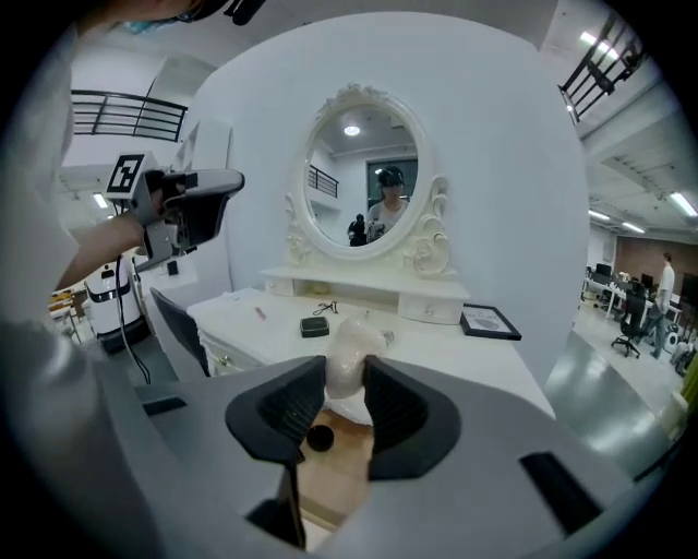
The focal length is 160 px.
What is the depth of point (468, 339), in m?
0.325
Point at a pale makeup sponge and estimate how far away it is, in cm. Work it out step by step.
Pixel: (352, 347)
Edges: (327, 393), (370, 325)
Apparent size = sqrt((370 - 327)^2 + (393 - 325)^2) = 80 px
Actual size: about 5.0 cm
Distance from the camera = focal length * actual size / apparent size = 160 * 5.0 / 80 = 10.0 cm
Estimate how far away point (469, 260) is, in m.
0.451
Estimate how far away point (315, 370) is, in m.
0.076
